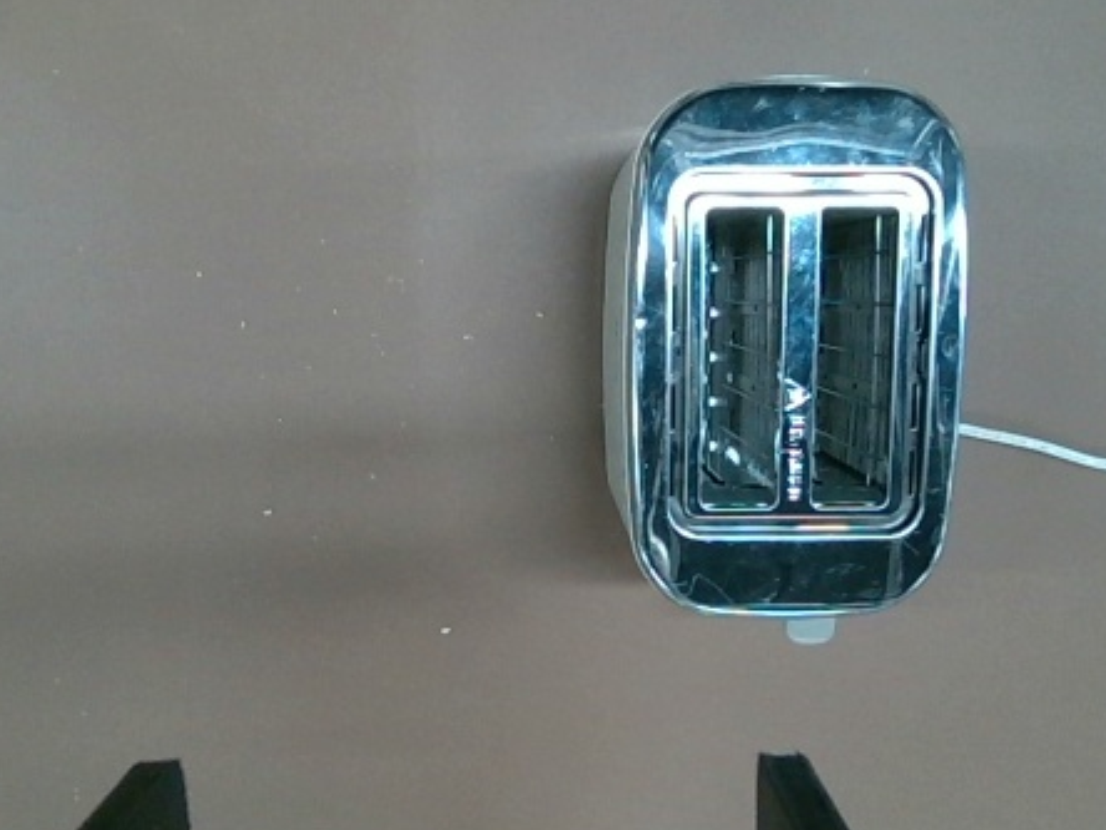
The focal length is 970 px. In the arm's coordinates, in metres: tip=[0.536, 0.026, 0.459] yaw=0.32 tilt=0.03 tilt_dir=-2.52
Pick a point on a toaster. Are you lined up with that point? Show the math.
Toaster: pixel (788, 225)
Going straight down, the gripper lands at: (530, 426)
Offset right in the image ≈ 0.122 m
Offset up in the image ≈ 0.112 m
Image right, in the arm's axes = (cos(yaw), sin(yaw)) = (cos(0.32), sin(0.32)) = (0.949, 0.315)
Image up, in the arm's axes = (-sin(yaw), cos(yaw)) = (-0.315, 0.949)
Move = offset right × image right + offset up × image up = 0.122 × (0.949, 0.315) + 0.112 × (-0.315, 0.949) = (0.080, 0.145) m
New position = tip + move = (0.536, 0.026) + (0.080, 0.145) = (0.616, 0.171) m
Distance to move = √(0.080² + 0.145²) = 0.166 m
Lined up (within 0.02 m)? 0.166 ≥ 0.02, so no
